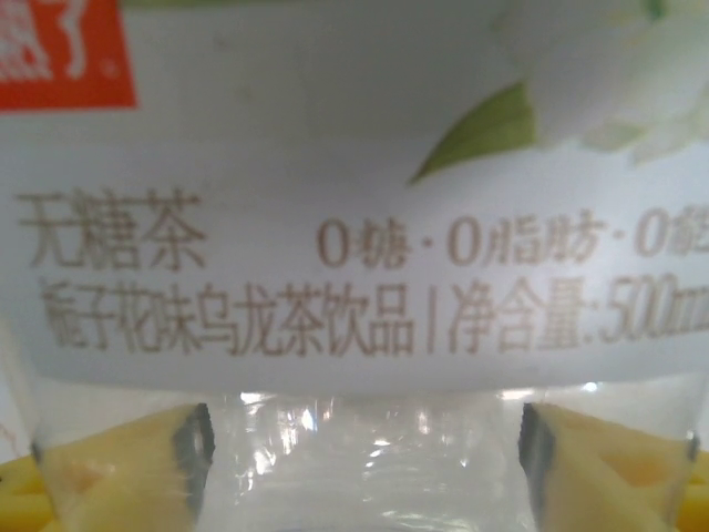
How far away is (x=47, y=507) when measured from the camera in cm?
5.7
